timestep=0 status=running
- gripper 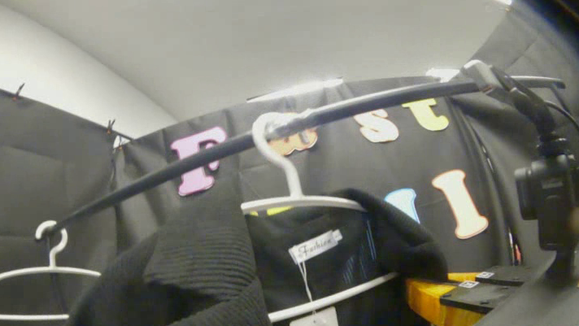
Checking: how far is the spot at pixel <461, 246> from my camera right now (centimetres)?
Close to 90.1 cm.
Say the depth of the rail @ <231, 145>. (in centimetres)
Roughly 27.4 cm.
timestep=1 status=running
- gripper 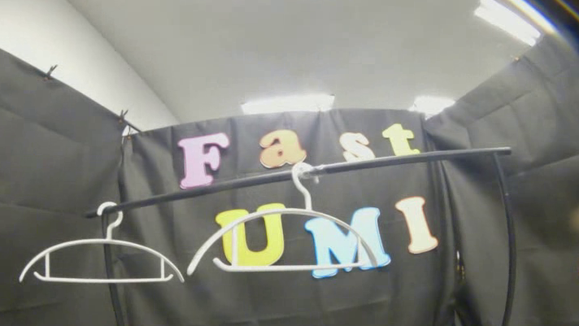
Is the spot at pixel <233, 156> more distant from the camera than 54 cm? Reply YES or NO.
YES
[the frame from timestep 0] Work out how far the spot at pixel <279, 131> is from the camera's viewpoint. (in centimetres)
25.2 cm.
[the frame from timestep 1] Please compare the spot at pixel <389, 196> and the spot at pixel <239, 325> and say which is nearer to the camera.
the spot at pixel <239, 325>
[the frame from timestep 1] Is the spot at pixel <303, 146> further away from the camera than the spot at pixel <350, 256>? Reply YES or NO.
YES
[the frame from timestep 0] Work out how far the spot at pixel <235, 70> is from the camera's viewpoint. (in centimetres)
252.3 cm, roughly.
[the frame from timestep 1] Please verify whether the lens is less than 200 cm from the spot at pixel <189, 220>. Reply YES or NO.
YES
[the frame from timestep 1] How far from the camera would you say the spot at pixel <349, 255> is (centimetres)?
Looks like 111.3 cm.
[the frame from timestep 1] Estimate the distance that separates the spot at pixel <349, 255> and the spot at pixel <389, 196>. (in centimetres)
Roughly 39.7 cm.
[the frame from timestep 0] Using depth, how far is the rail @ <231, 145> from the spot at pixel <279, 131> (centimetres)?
I get 5.8 cm.
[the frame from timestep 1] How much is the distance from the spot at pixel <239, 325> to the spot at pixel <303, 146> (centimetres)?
Looks like 103.9 cm.
